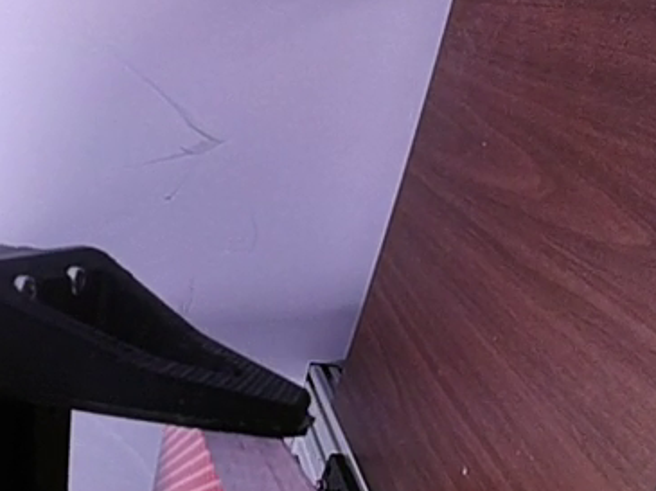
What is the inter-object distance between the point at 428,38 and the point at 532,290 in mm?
262

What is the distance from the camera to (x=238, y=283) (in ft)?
1.821

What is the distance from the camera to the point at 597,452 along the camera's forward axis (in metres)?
0.248

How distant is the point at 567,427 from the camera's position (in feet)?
0.888

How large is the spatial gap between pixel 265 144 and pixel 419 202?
14.1 centimetres

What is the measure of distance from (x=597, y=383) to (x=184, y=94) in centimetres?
37.2

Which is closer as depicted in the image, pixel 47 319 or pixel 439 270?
pixel 47 319

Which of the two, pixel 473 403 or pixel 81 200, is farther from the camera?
pixel 81 200

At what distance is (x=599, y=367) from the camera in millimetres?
260

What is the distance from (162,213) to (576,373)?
0.366 meters

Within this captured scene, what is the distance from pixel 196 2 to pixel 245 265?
9.24 inches

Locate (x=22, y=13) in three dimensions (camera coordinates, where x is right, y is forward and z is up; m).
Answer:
(-0.234, 0.415, 0.188)

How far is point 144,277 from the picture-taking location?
20.98 inches

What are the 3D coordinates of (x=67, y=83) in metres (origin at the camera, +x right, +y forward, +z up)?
(-0.206, 0.449, 0.134)

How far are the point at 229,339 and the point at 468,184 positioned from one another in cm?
29.3

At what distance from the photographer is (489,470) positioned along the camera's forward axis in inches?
12.64

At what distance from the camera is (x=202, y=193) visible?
1.682 feet

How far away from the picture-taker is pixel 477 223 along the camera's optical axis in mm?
376

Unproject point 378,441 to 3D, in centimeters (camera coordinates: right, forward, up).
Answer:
(4.0, 45.6, -15.1)

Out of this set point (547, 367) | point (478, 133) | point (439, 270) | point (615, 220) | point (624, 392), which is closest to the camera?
point (624, 392)

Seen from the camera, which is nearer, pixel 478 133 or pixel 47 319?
pixel 47 319

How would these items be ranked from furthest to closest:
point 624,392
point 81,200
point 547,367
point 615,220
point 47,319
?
point 81,200 → point 547,367 → point 615,220 → point 624,392 → point 47,319

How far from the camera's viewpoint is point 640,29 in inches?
10.13
